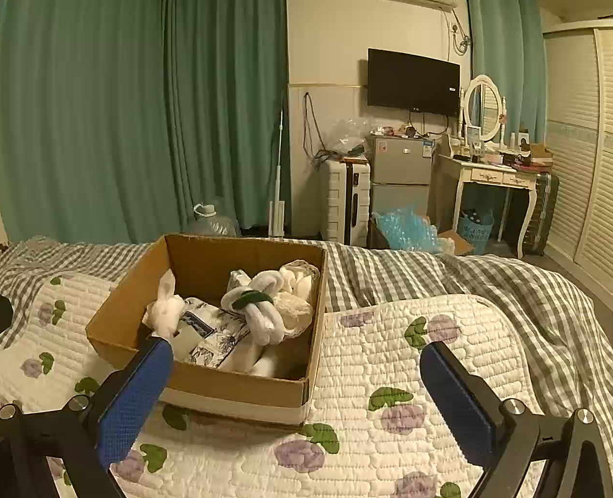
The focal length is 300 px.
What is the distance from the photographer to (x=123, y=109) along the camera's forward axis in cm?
130.0

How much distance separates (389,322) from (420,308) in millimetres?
46

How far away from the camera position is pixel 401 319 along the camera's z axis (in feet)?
1.168

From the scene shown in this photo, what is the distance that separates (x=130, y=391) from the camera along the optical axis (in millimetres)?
69

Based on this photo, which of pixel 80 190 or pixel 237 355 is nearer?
pixel 237 355

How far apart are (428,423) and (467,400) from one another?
0.244m

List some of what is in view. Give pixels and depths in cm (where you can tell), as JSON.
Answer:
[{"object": "flower-print quilt", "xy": [346, 472], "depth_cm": 21.7}, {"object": "dark green band", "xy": [251, 297]}, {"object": "twisted white cloth", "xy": [165, 310], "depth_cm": 28.4}]

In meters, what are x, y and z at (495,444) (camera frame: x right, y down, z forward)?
(0.048, 0.048, 0.051)

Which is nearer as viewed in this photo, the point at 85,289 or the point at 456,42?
the point at 85,289

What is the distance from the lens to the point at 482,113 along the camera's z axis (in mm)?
1792

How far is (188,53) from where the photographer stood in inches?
66.80

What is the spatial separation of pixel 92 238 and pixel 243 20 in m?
1.745

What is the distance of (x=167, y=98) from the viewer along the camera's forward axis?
1773mm

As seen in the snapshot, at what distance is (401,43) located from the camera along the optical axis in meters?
1.664

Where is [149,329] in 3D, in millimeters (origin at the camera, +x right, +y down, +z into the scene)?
(-189, 98, 316)

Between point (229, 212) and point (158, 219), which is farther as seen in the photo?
point (229, 212)

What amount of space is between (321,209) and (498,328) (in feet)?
5.747

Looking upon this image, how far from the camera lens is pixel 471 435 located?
6.2 centimetres
